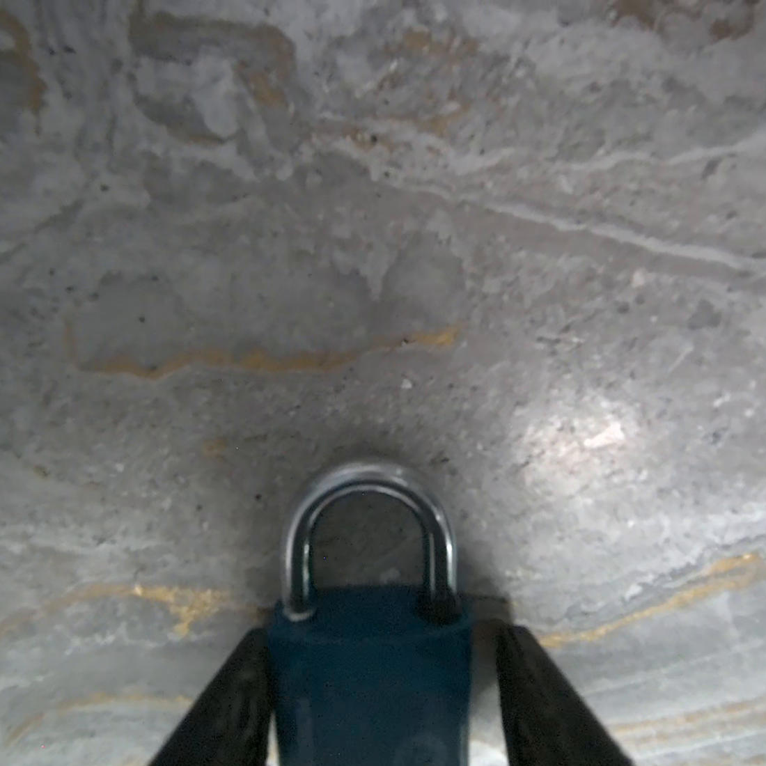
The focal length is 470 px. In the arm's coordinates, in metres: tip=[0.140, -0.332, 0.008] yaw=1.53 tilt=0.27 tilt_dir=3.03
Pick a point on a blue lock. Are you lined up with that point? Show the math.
Blue lock: pixel (374, 694)
Spot straight below the gripper: (386, 661)
Gap right in the image ≈ -0.002 m
Gap up in the image ≈ 0.002 m
Image right, in the arm's axes = (cos(yaw), sin(yaw)) = (cos(1.53), sin(1.53)) = (0.041, 0.999)
Image up, in the arm's axes = (-sin(yaw), cos(yaw)) = (-0.999, 0.041)
Move = gap right × image right + gap up × image up = -0.002 × (0.041, 0.999) + 0.002 × (-0.999, 0.041) = (-0.002, -0.002) m
Target = tip + move = (0.140, -0.332) + (-0.002, -0.002) = (0.138, -0.334) m
Distance to move = √((-0.002)² + (-0.002)²) = 0.003 m
Lined up (within 0.02 m)? 0.003 < 0.02, so yes
